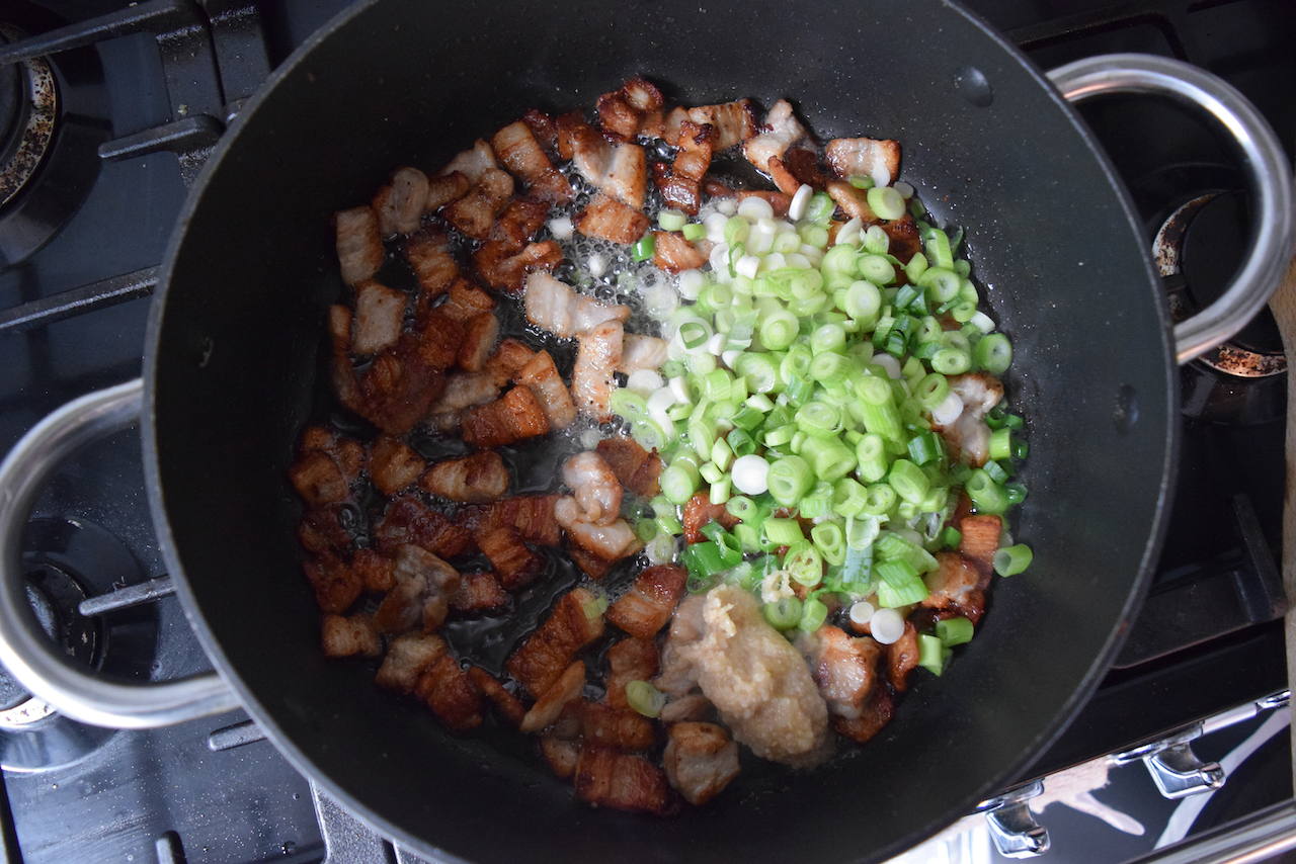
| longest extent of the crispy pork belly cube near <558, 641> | 0.036 m |
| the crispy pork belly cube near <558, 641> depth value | 0.296 m |
